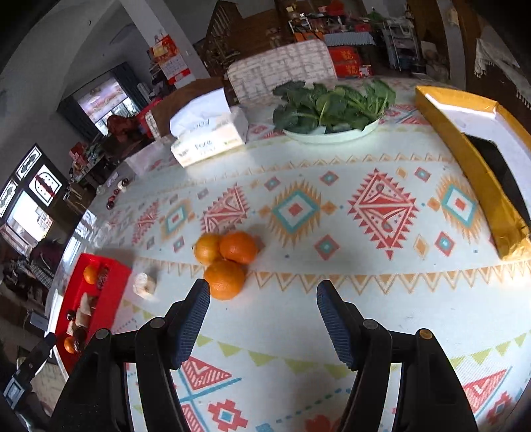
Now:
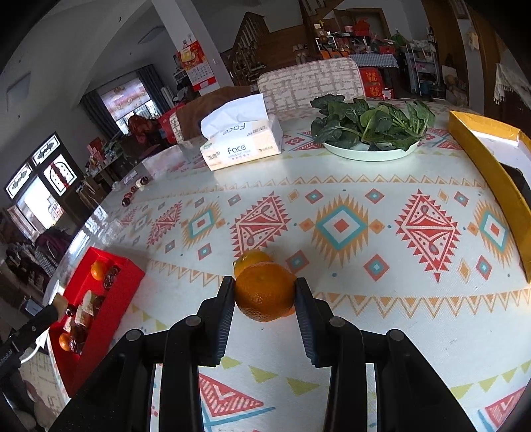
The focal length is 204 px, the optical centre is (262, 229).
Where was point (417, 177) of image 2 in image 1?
[375, 155]
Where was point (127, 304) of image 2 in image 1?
[119, 300]
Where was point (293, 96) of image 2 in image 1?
[264, 82]
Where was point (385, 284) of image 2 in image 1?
[335, 263]
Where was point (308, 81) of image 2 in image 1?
[277, 67]
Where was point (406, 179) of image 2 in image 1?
[363, 159]
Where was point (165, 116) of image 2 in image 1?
[143, 112]
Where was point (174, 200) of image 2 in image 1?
[152, 199]
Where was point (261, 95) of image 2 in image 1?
[223, 90]
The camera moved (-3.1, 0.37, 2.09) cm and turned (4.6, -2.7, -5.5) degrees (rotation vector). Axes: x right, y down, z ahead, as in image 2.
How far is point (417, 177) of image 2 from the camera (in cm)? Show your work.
Match in image 1: (375, 155)
Lens distortion: too large to triangulate
Depth ~ 18.6 cm
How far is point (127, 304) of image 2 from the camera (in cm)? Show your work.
Match in image 1: (119, 300)
Lens distortion: too large to triangulate
Depth ~ 21.3 cm
